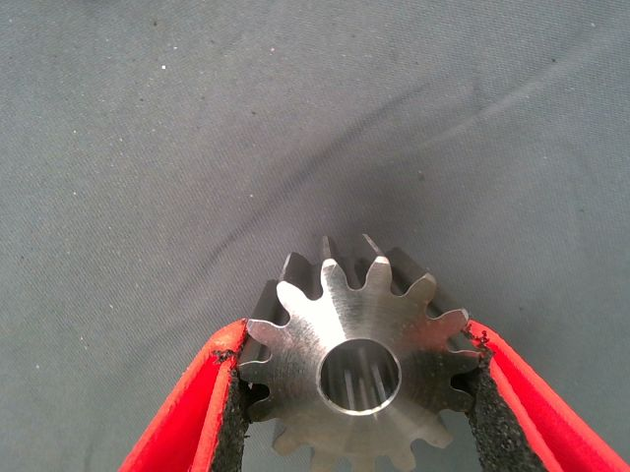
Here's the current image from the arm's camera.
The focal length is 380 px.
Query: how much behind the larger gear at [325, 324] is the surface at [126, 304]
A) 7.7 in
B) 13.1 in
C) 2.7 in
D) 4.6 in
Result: C)
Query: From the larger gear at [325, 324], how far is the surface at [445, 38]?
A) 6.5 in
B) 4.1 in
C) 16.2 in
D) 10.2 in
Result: B)
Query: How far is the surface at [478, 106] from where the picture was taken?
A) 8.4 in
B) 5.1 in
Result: B)
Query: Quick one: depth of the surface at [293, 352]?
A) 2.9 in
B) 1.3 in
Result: A)
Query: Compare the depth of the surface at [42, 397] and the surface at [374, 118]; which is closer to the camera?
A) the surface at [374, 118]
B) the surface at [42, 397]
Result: A)
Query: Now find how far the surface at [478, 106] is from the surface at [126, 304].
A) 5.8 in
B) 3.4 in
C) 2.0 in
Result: A)
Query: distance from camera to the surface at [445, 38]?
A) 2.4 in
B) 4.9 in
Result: B)
